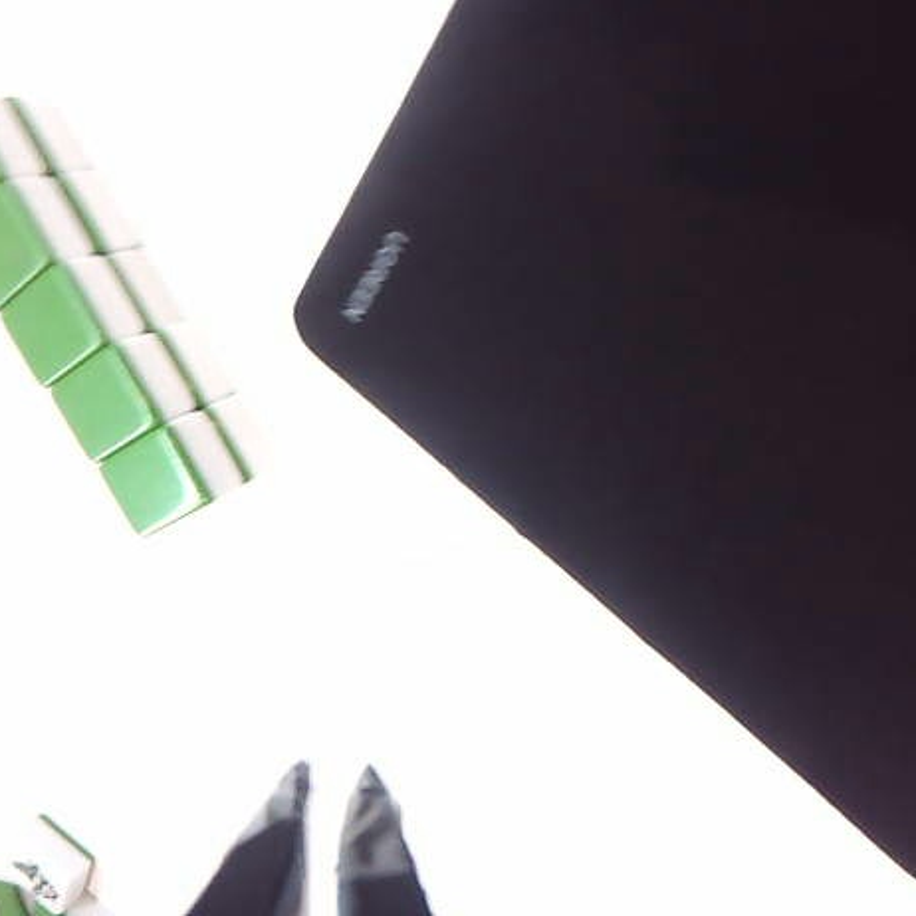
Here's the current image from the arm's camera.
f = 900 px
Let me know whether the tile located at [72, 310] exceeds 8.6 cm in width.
no
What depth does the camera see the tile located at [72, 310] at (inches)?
12.4 in or so.
